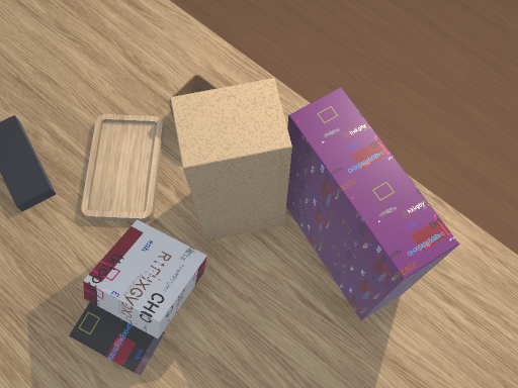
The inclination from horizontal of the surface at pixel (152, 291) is 25°.
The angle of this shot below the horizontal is 69°.
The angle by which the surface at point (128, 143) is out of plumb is 90°.
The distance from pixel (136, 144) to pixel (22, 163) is 15 centimetres.
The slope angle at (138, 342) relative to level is 0°.
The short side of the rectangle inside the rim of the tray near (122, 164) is 8 centimetres.
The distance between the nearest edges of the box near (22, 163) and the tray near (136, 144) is 4 centimetres.
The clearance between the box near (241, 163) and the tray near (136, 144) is 5 centimetres.
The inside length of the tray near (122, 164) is 13 centimetres.
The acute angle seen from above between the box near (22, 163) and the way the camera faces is 29°.
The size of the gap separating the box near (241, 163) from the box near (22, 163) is 19 centimetres.
